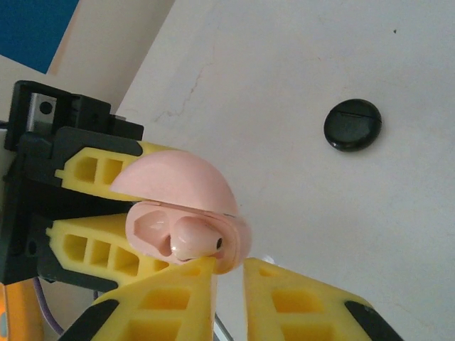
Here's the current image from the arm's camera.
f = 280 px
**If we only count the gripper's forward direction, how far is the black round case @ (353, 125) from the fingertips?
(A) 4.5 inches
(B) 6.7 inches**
(B) 6.7 inches

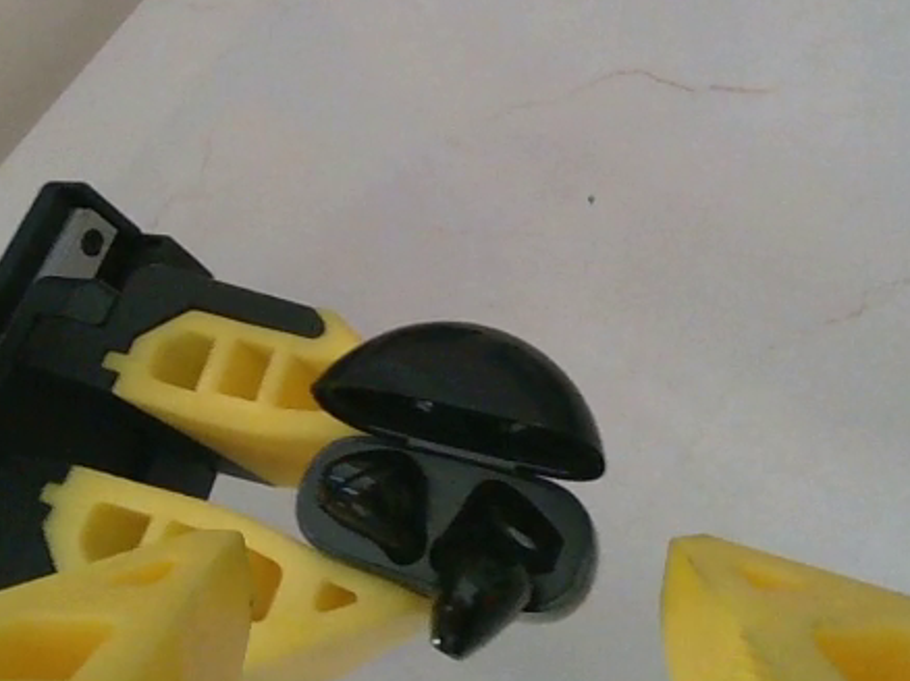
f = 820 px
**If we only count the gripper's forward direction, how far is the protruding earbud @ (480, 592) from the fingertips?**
0.5 inches.

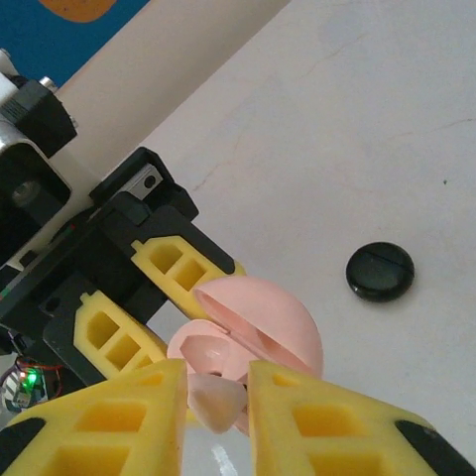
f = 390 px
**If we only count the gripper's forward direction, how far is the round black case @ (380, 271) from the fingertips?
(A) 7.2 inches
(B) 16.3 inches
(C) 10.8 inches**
(A) 7.2 inches

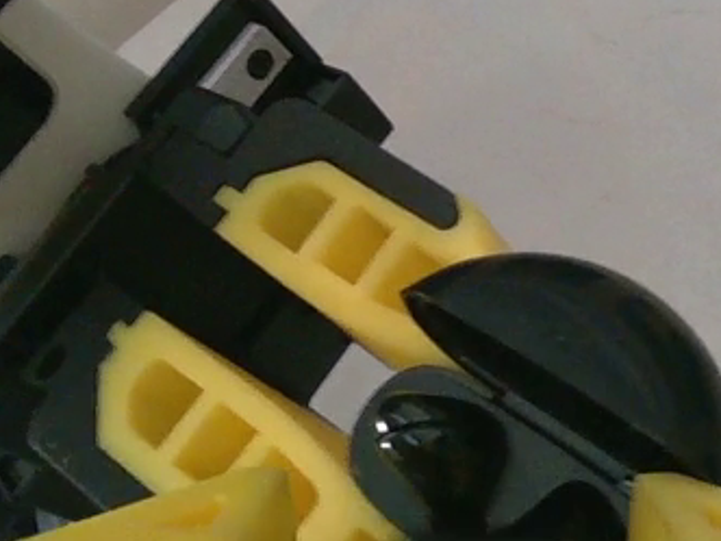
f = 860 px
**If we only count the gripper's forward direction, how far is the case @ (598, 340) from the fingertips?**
0.3 inches.

